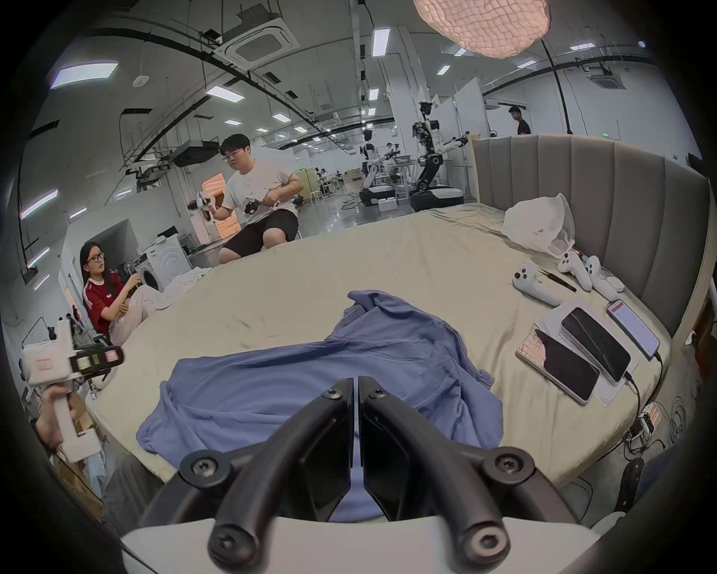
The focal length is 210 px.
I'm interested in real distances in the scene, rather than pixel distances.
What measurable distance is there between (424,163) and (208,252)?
19.904ft

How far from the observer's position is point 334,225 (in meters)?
3.60

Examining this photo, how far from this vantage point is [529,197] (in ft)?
1.93

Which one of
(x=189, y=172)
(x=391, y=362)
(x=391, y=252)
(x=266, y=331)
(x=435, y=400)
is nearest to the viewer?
(x=435, y=400)

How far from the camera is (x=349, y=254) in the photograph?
0.76 meters

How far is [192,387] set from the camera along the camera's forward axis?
344 millimetres

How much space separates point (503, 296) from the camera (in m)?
0.38

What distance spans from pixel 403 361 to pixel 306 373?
16.9cm

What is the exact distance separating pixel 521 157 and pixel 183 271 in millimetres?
3477

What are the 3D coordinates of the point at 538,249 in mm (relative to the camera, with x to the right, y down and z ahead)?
(515, -110, 459)

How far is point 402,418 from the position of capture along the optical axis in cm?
6.7

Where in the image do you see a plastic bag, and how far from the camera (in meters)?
(539, 225), 0.468 meters

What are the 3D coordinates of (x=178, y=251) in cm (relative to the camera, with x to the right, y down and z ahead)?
(-244.3, -49.1, 217.4)

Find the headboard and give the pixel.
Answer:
(620, 218)

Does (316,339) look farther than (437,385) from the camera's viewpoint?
Yes

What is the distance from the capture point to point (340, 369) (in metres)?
0.34

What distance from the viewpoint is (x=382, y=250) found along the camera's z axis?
0.72m

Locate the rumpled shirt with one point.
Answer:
(331, 369)

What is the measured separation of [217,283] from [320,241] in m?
0.55

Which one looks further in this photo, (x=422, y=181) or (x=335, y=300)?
(x=422, y=181)
